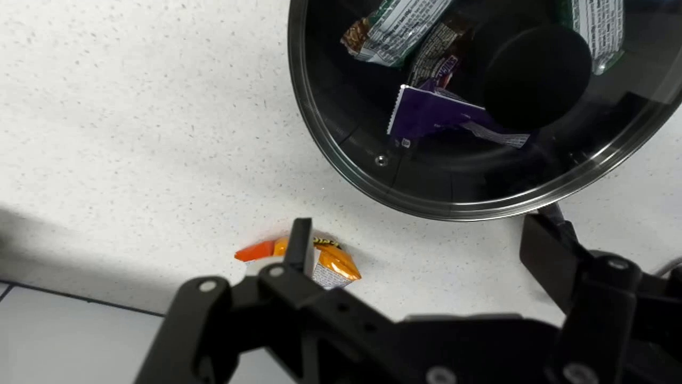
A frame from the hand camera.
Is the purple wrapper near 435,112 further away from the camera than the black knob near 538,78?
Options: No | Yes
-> Yes
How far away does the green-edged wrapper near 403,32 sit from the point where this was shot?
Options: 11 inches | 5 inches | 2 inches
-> 11 inches
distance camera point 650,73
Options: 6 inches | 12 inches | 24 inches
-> 12 inches
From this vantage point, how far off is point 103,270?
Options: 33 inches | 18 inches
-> 18 inches
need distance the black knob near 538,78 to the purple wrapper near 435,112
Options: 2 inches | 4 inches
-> 4 inches
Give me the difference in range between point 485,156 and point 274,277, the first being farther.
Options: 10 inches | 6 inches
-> 10 inches
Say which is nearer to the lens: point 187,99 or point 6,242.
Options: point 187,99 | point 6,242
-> point 187,99
